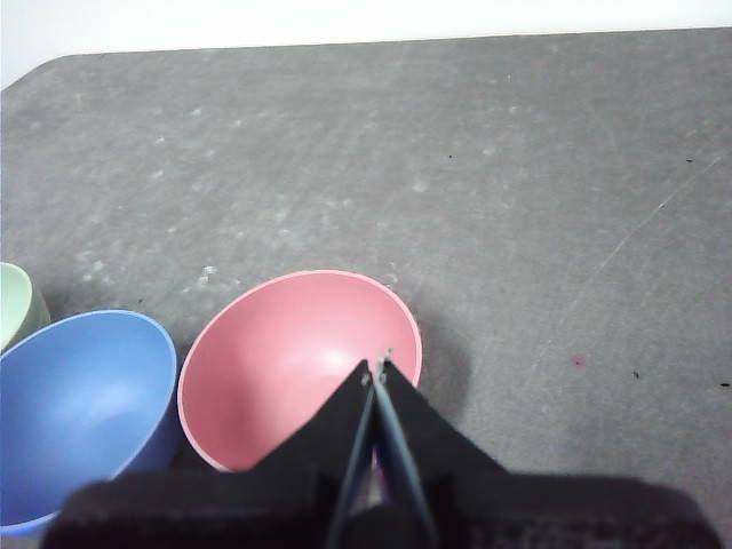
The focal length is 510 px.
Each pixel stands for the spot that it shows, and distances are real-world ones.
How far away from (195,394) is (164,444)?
3.4 cm

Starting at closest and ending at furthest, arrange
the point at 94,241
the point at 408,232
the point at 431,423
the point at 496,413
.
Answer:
1. the point at 431,423
2. the point at 496,413
3. the point at 408,232
4. the point at 94,241

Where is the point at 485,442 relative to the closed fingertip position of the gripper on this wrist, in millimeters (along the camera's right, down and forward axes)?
(71, 84, 201)

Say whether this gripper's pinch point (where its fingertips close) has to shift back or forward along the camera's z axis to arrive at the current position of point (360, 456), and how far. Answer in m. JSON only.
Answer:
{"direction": "back", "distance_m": 0.036}

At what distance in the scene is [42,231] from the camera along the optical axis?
567mm

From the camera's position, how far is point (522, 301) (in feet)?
1.330

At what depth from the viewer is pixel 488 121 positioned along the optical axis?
58.3 centimetres

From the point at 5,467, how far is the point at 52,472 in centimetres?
2.9

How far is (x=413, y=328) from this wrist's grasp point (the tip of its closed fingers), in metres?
0.184

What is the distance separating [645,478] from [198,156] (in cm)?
55.8

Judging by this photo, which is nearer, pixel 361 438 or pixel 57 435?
pixel 361 438

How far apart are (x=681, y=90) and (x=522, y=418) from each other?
439 millimetres

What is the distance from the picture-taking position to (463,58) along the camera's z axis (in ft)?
2.267

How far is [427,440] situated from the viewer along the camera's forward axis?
89 mm

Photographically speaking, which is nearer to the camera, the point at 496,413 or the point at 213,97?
the point at 496,413

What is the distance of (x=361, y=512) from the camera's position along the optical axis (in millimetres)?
91

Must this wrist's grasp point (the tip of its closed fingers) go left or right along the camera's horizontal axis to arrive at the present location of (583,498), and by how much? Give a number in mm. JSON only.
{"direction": "right", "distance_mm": 22}

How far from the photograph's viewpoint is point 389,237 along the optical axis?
47.9 centimetres

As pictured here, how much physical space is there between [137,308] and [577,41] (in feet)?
2.026

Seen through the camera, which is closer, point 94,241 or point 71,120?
point 94,241

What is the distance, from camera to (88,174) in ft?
2.083

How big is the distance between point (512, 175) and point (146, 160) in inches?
17.19

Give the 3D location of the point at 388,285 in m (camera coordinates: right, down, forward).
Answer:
(0.011, 0.011, 0.439)

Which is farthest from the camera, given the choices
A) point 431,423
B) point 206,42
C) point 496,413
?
point 206,42

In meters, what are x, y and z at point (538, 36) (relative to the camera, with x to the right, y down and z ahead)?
(0.221, -0.321, 0.702)

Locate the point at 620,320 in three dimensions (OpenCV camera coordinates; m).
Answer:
(0.180, 0.035, 0.380)

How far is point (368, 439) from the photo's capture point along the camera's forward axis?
4.29 inches
